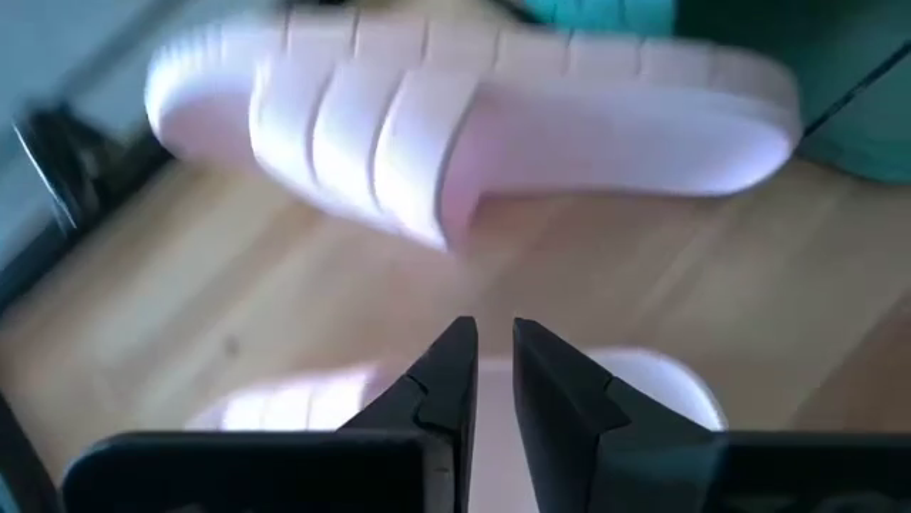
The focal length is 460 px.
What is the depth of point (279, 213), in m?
0.26
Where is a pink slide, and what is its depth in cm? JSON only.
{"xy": [406, 114], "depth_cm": 14.9}
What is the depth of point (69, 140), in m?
0.25
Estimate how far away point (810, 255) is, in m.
0.21
